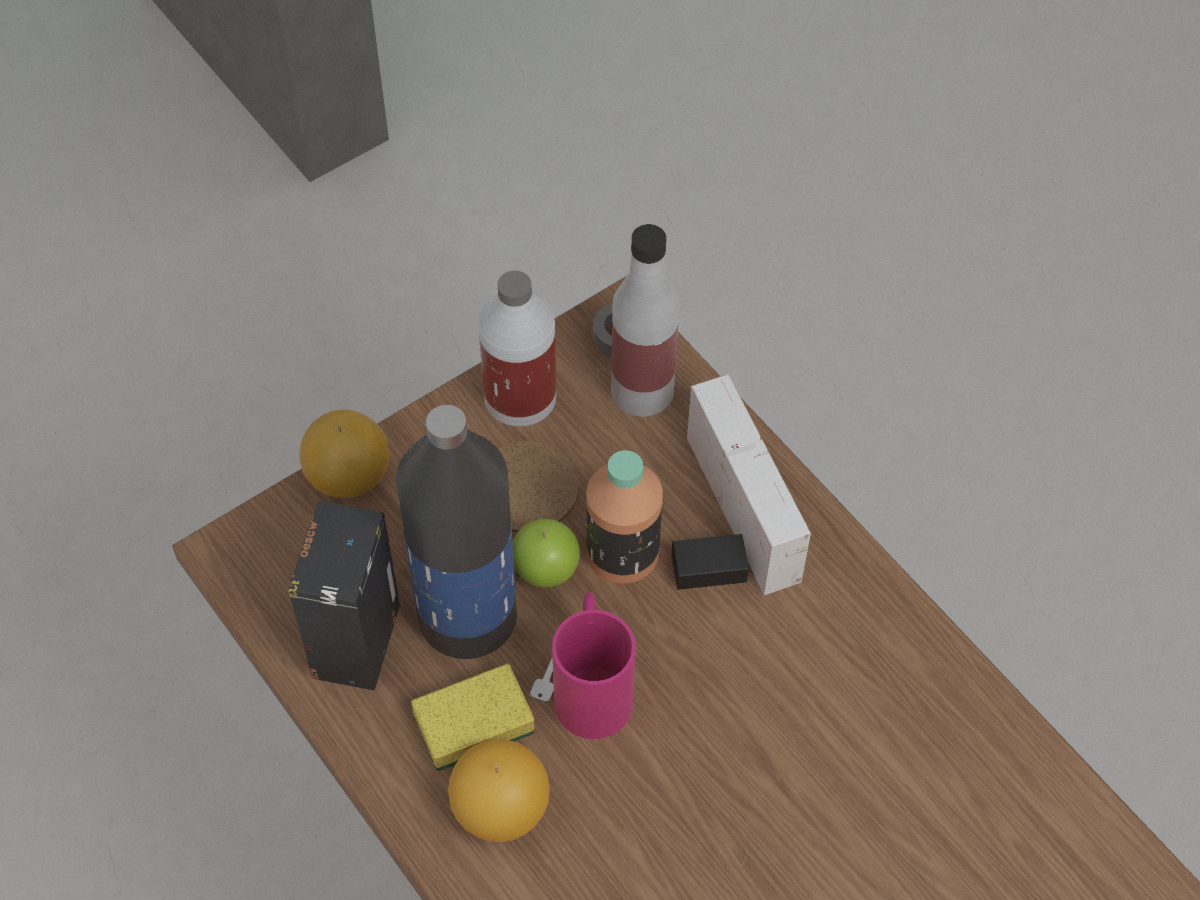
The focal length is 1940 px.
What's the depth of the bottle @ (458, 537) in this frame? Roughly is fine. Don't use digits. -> One hundred fifty-two centimetres
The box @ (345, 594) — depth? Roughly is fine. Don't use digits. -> One hundred fifty-five centimetres
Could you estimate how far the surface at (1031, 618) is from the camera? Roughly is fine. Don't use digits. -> Two hundred fifty-eight centimetres
